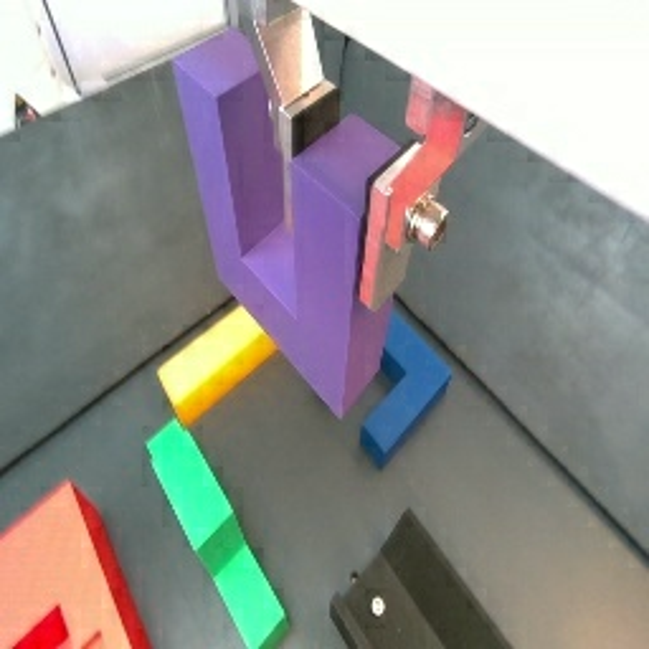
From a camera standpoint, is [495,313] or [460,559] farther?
[495,313]

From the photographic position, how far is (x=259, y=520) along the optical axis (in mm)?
361

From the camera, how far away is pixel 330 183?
0.432 feet

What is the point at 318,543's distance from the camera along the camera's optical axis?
35.2 centimetres

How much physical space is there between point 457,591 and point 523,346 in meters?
0.183

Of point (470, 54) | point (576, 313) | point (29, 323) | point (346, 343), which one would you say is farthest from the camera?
point (29, 323)

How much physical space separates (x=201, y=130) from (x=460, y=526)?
0.326 metres

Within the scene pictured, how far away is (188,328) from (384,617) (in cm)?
30.3

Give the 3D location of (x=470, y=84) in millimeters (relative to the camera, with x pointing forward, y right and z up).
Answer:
(71, 28, 33)

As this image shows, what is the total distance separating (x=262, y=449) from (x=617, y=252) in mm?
324

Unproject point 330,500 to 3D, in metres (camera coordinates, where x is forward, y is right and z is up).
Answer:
(0.369, 0.013, -0.121)

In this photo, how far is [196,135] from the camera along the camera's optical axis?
0.599 feet

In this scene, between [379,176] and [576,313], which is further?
[576,313]

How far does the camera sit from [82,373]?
405 millimetres

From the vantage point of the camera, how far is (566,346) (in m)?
0.346

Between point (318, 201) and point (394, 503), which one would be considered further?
point (394, 503)

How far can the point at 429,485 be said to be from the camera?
1.233 ft

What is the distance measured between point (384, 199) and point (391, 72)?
0.406 m

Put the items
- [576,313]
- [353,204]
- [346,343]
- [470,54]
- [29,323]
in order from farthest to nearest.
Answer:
[29,323], [576,313], [346,343], [353,204], [470,54]

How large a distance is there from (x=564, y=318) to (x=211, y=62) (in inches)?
12.67

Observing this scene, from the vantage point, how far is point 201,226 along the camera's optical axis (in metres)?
0.458

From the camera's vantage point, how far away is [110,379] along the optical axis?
0.419m

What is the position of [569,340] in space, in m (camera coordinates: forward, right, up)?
(0.343, 0.220, -0.009)
